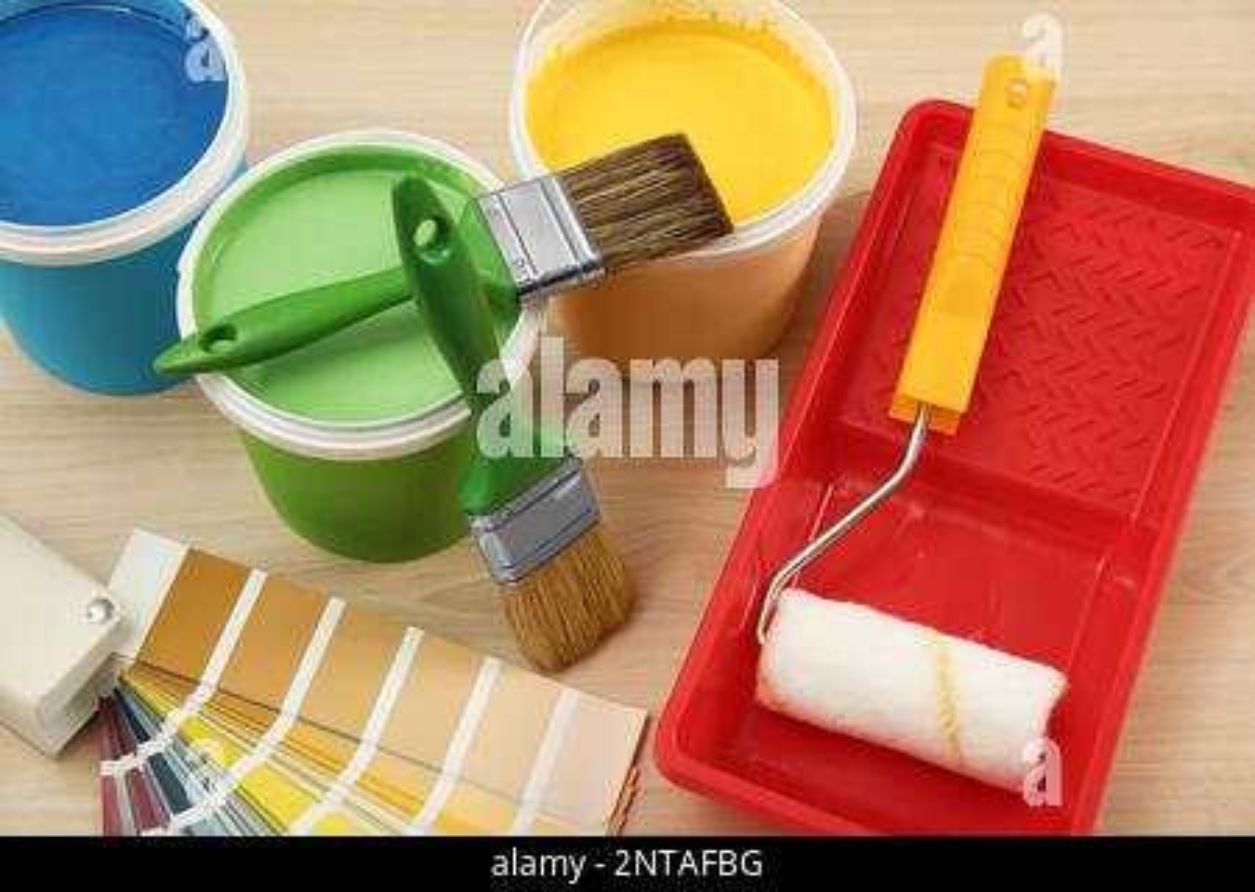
What's the distance between the yellow roller handle at (974,243) and the color swatch at (336,717)? (Unit: centimetres) approx 28.8 centimetres
How far from the camera would you say the paint brush at (522,235) is? (Unit: centimetres) I'd estimate 111.2 centimetres.
What is the depth value of the color swatch at (336,717)? (Unit: centimetres) Depth: 113.5 centimetres.
Camera-to-green paint bucket at (358,383) range? (Unit: centimetres) I'd estimate 111.9 centimetres.
Based on this photo, what's the distance between the green paint bucket at (358,383) and the point at (146,15)? (Unit: centimetres) Estimated: 18.3 centimetres.
What's the camera depth reading for the white roller sleeve at (907,687)? (Unit: centimetres) The white roller sleeve at (907,687) sits about 111.4 centimetres away.
